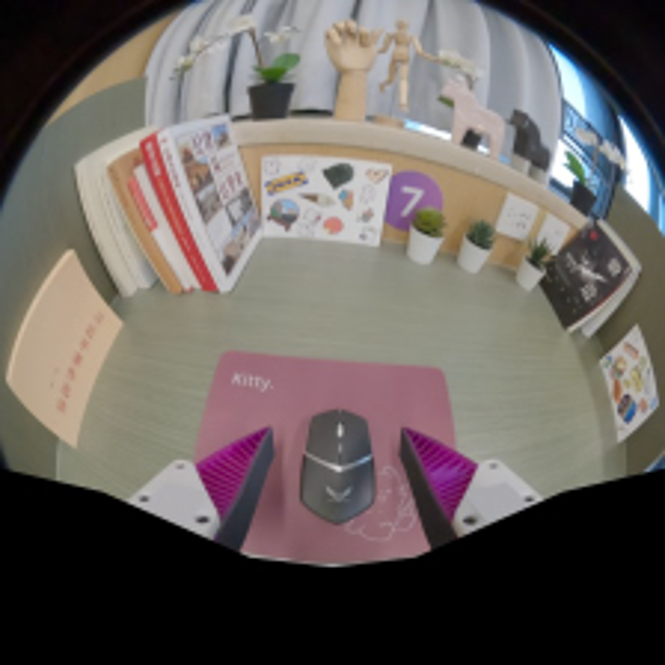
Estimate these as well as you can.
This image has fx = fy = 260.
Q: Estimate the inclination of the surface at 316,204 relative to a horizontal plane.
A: Approximately 80°.
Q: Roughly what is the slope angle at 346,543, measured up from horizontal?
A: Approximately 0°.
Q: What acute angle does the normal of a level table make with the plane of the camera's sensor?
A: Approximately 52°.
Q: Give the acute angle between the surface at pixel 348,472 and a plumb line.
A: Approximately 76°.
